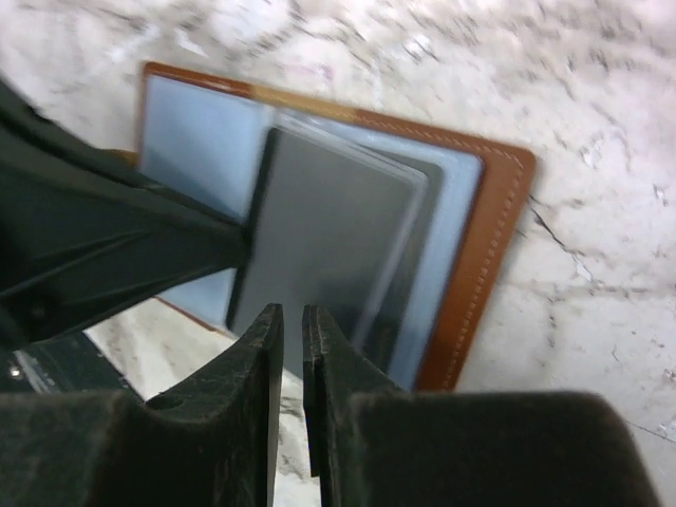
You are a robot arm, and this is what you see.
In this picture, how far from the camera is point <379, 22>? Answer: Point <379, 22> sits about 14.4 centimeters away.
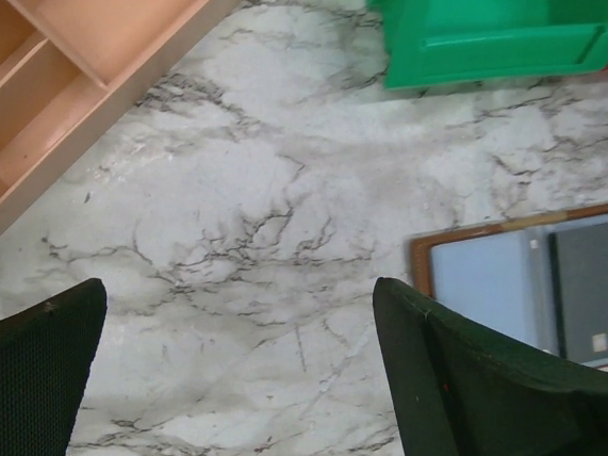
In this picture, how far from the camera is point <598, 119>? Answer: Point <598, 119> sits about 30.0 centimeters away.
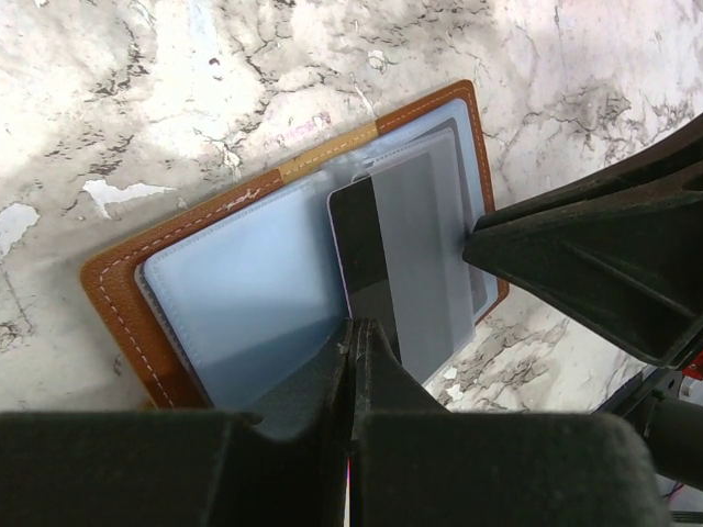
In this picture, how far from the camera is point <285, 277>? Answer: Point <285, 277> sits about 14.1 centimeters away.
